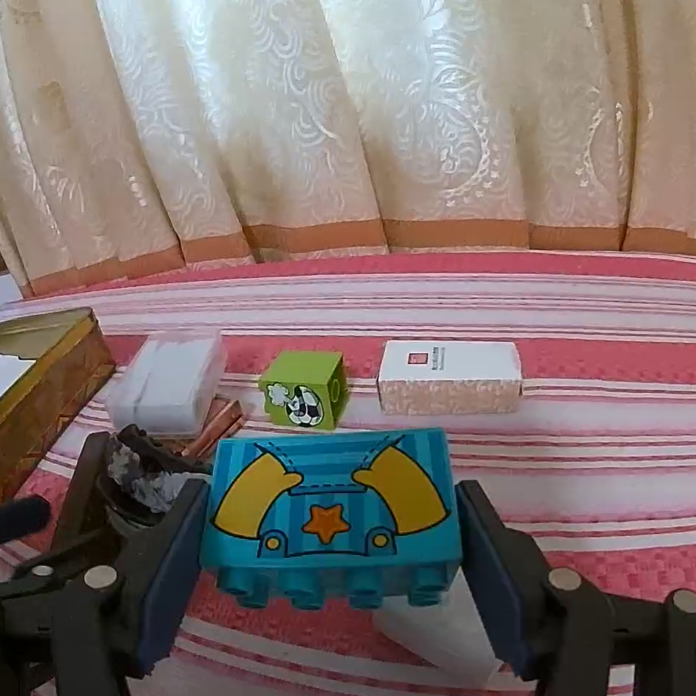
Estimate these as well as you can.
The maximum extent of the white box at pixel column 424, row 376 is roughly 0.08 m.
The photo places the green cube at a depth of 0.24 m.
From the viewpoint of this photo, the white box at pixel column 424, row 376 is 0.23 m away.
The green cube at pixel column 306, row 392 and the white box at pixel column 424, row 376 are 0.06 m apart.
